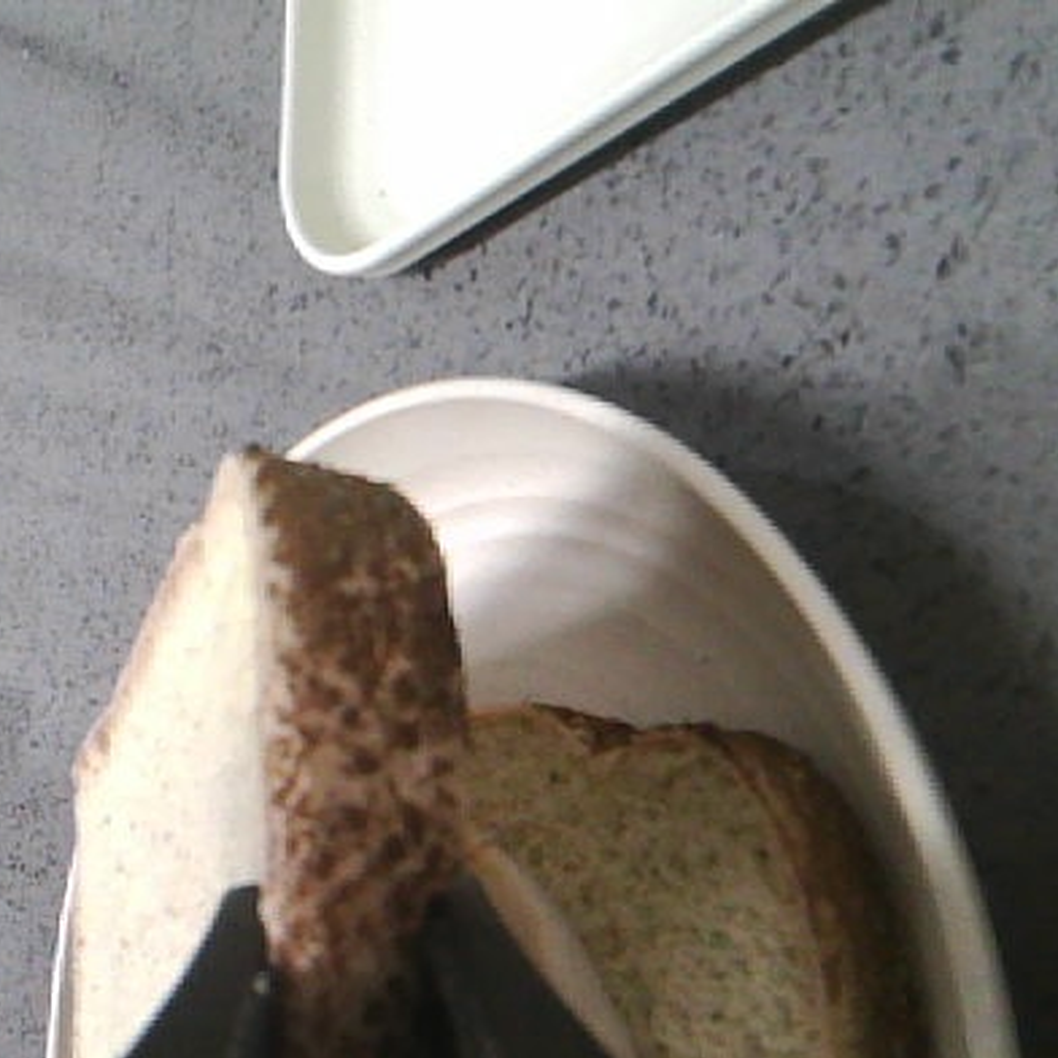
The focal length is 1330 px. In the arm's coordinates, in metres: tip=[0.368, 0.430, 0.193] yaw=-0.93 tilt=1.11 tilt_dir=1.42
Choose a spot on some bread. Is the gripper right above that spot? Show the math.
Bread: pixel (708, 870)
Where the gripper would land: (759, 994)
Error right in the image ≈ -0.004 m
Error up in the image ≈ 0.014 m
Image right, in the arm's axes = (cos(yaw), sin(yaw)) = (cos(-0.93), sin(-0.93)) = (0.598, -0.802)
Image up, in the arm's axes = (-sin(yaw), cos(yaw)) = (0.802, 0.598)
Move = error right × image right + error up × image up = -0.004 × (0.598, -0.802) + 0.014 × (0.802, 0.598) = (0.009, 0.012) m
New position = tip + move = (0.368, 0.430) + (0.009, 0.012) = (0.377, 0.442) m
Distance to move = √(0.009² + 0.012²) = 0.015 m
Lined up (within 0.02 m)? 0.015 < 0.02, so yes
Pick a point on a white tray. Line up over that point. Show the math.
White tray: pixel (433, 109)
Where the gripper would land: (759, 994)
Error right in the image ≈ -0.065 m
Error up in the image ≈ 0.168 m
Image right, in the arm's axes = (cos(yaw), sin(yaw)) = (cos(-0.93), sin(-0.93)) = (0.598, -0.802)
Image up, in the arm's axes = (-sin(yaw), cos(yaw)) = (0.802, 0.598)
Move = error right × image right + error up × image up = -0.065 × (0.598, -0.802) + 0.168 × (0.802, 0.598) = (0.096, 0.153) m
New position = tip + move = (0.368, 0.430) + (0.096, 0.153) = (0.464, 0.583) m
Distance to move = √(0.096² + 0.153²) = 0.181 m
Lined up before the move (within 0.02 m)? 0.181 ≥ 0.02, so no
